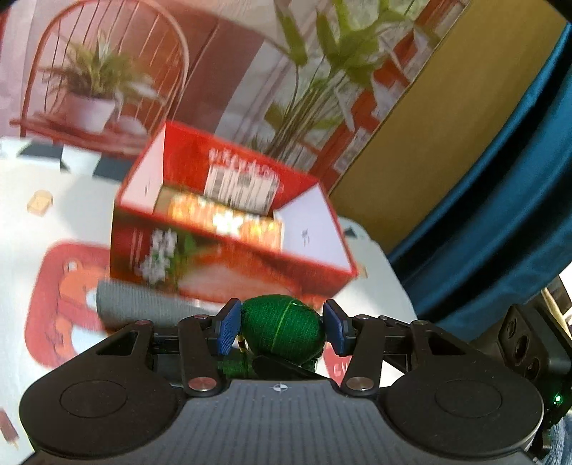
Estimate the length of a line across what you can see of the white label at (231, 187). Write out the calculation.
True span: about 12.9 cm
Edge pixels: (206, 183), (275, 195)
Span in pixels = sqrt((275 - 206)^2 + (195 - 183)^2) = 70 px
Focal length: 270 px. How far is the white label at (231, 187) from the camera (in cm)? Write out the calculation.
Depth = focal length * true span / span in pixels = 270 * 12.9 / 70 = 49.8 cm
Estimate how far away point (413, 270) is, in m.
0.762
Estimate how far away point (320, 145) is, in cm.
67.5
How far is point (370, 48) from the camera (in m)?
0.490
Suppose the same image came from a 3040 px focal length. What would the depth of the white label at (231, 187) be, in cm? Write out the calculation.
Depth = focal length * true span / span in pixels = 3040 * 12.9 / 70 = 560.2 cm
